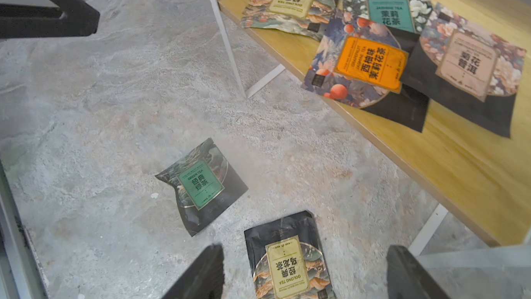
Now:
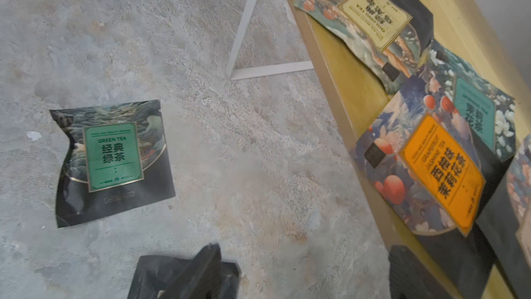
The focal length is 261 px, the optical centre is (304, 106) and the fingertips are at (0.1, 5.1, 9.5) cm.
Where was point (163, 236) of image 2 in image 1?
[252, 215]
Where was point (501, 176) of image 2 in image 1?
[415, 43]
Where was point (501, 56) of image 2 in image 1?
out of view
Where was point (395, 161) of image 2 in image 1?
[333, 76]
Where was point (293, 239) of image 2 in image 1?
[341, 177]
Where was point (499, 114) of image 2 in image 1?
[414, 2]
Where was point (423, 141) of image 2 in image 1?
[348, 54]
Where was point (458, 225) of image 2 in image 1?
[391, 89]
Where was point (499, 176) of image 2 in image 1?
[414, 44]
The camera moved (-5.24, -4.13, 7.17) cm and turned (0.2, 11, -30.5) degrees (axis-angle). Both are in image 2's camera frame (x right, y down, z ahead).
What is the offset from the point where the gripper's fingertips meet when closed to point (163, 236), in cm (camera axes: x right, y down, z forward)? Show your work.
Match in image 1: (252, 215)
Lens distortion: small
With the camera's turn undone = (252, 215) rotated by (-0.2, -11, 30.5) degrees = (145, 166)
Disparity in y = 166 - 236 = -70 px
Pixels from centre = 166 - 106 = 60 px
Depth = (focal length * move down - pixels from centre * move ahead) / disparity = (261 * (-4.13) - 60 * 7.17) / (-70) = (-1077.93 - 430.2) / (-70) = -1508.13 / (-70) = 21.5 cm
Right of the camera ≈ -11.6 cm
Down from the camera ≈ 10.0 cm
From the fingertips = (right, down, depth) - fingertips = (-11.6, 10.0, 21.5) - (0.1, 5.1, 9.5) = (-11.7, 4.9, 12.0) cm
Is that point where the fingertips would close? no
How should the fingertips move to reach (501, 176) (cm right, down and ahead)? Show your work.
Match in image 1: (415, 43)
Lens distortion: small
With the camera's turn undone = (415, 43) rotated by (-0.2, -11, 30.5) degrees = (377, 96)
Disparity in x = 377 - 501 = -124 px
Pixels from centre = 377 - 304 = 73 px
Depth = (focal length * move right - pixels from centre * move ahead) / disparity = (261 * (-5.24) - 73 * 7.17) / (-124) = (-1367.64 - 523.41) / (-124) = -1891.05 / (-124) = 15.3 cm
Right of the camera ≈ 11.6 cm
Down from the camera ≈ 3.8 cm
From the fingertips = (right, down, depth) - fingertips = (11.6, 3.8, 15.3) - (0.1, 5.1, 9.5) = (11.5, -1.3, 5.8) cm
Is that point where the fingertips would close? no
